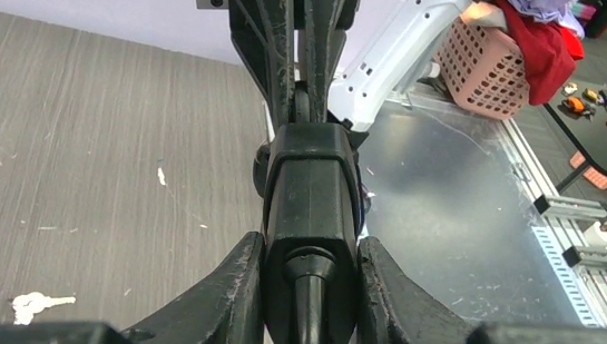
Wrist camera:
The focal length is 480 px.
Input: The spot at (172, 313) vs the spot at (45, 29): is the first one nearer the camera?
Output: Yes
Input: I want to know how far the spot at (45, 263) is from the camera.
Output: Roughly 49.6 cm
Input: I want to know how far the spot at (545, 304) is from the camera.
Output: Roughly 70.9 cm
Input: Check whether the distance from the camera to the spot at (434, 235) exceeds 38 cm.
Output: Yes
